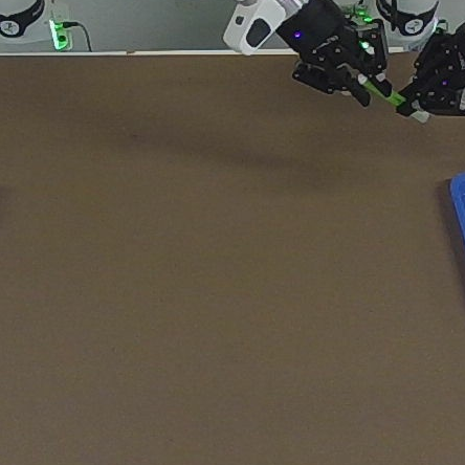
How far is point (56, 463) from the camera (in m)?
0.815
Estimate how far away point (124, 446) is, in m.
0.826
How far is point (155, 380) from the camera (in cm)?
87.9
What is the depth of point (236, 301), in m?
0.947
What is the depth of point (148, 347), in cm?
90.2
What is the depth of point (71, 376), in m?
0.879
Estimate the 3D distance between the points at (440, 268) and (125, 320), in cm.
48.2
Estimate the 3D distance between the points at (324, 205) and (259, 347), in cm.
26.4
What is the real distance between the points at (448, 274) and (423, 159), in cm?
21.8
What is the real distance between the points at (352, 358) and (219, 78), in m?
0.568
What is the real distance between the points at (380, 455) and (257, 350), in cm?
20.7
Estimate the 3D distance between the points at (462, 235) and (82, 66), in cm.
73.7
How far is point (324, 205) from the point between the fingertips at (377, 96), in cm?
25.8
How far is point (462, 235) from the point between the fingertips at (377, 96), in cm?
30.4
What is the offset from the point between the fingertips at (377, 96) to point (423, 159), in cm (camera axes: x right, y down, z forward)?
14.4, 7.5, 26.1
